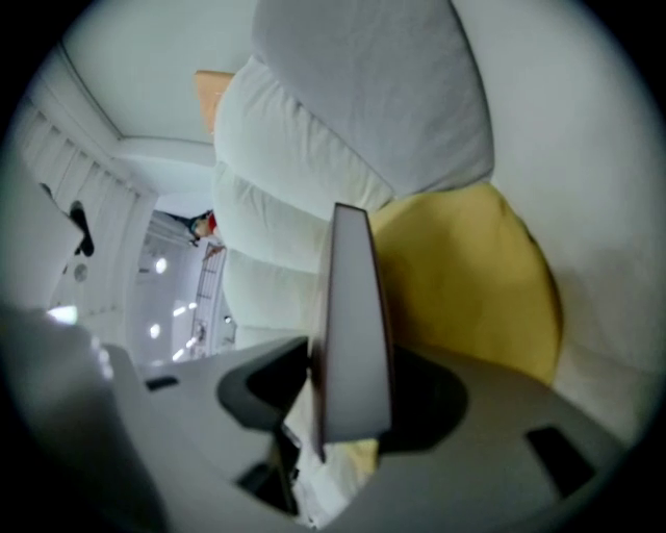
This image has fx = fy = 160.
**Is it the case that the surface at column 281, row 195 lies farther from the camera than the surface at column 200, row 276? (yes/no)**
No

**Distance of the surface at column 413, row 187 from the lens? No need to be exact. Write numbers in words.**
Fourteen centimetres

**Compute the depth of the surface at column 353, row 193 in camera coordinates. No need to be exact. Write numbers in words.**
Twenty centimetres

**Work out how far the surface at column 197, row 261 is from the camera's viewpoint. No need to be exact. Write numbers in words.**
Five hundred nine centimetres

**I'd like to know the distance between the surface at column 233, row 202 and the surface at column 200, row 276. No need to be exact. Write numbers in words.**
Seven hundred twenty-five centimetres

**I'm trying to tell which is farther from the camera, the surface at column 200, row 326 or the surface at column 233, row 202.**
The surface at column 200, row 326

